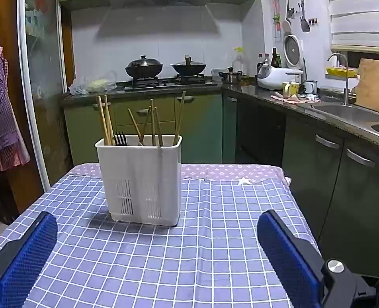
Q: Straight-line distance, the blue checked cloth at (156, 282) to the white slotted utensil holder at (141, 178)?
A: approximately 175 millimeters
Q: Depth-wise, the blue checked cloth at (156, 282) or the black fork at (119, 138): which comes first?
A: the blue checked cloth
Q: What's the z-distance of the white slotted utensil holder at (141, 178) from the camera?
A: approximately 407 millimeters
Q: Figure out whether pixel (320, 76) or pixel (239, 51) is nearer the camera.
A: pixel (320, 76)
Q: What's the camera's distance to pixel (67, 176)?
A: approximately 641 millimeters
Q: Who's closer to the camera, pixel (129, 239) or pixel (328, 161)?
A: pixel (129, 239)
Q: What's the camera depth reading for pixel (126, 207)?
A: approximately 436 millimeters
